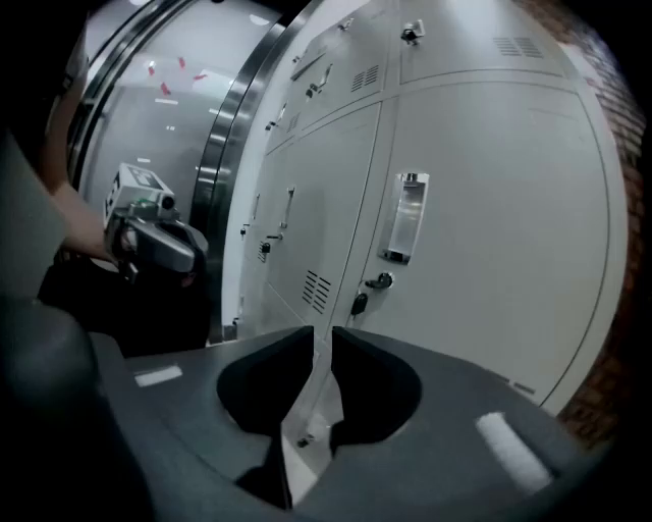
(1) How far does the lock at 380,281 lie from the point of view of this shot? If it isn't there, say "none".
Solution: 19.3 cm
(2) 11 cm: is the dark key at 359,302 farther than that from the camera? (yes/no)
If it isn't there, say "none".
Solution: yes
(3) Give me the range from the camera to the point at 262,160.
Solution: 61.2 cm
